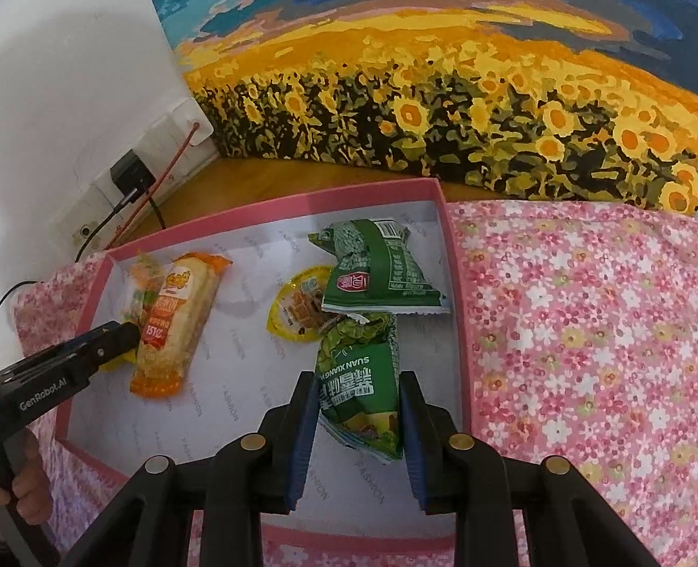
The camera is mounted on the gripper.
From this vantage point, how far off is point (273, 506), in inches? Approx. 2.5 in
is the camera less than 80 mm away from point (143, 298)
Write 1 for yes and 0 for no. 0
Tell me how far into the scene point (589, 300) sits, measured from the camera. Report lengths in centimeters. Approx. 13.5 cm
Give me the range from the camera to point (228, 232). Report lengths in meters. Approx. 0.210 m
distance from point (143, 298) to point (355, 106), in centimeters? Approx. 21.5 cm
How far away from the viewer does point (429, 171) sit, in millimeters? Approx. 240 mm
